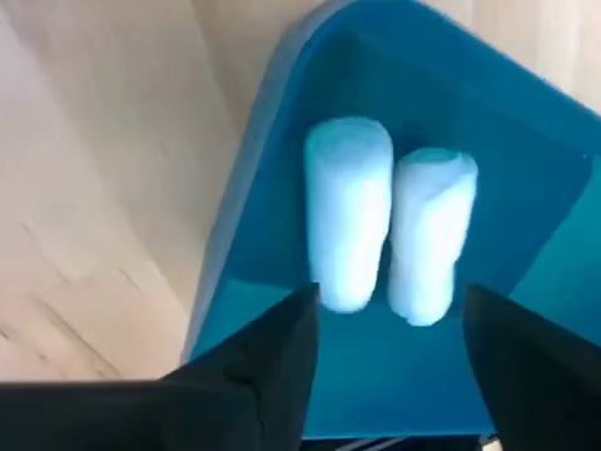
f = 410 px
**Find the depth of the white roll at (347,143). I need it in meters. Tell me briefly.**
From where the picture was taken, the white roll at (347,143) is about 0.12 m away.

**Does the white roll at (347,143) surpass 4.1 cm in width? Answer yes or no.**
No

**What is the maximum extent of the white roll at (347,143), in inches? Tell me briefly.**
The estimated length of the white roll at (347,143) is 3 in.

